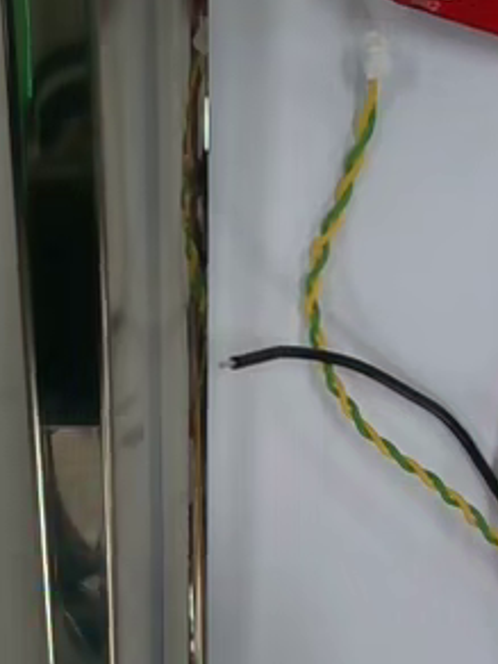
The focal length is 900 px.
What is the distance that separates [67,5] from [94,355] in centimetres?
4.5

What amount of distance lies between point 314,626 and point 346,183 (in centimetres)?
8.6

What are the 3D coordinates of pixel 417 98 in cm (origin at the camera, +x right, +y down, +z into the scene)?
(2.5, -3.5, 13.6)

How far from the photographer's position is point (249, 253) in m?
0.146

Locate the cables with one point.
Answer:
(319, 287)

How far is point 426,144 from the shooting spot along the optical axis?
13.9 centimetres

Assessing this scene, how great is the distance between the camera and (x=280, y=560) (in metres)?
0.171

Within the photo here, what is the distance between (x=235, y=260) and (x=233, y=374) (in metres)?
0.020

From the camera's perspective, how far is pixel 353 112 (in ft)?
0.449

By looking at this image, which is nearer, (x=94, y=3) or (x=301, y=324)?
(x=94, y=3)

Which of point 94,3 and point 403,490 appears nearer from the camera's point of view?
point 94,3

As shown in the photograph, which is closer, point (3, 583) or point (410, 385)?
point (410, 385)

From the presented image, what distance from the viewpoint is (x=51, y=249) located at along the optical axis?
0.113 metres

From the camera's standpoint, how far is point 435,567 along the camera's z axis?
17.1cm

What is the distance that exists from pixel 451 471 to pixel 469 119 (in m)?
0.061

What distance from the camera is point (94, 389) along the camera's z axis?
0.122m

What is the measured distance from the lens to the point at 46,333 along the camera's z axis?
0.118m

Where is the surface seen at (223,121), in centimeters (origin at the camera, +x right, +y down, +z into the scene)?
(-0.4, -3.2, 13.7)

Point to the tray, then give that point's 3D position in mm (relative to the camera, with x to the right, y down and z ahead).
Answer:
(78,108), at (-21, -27, 106)
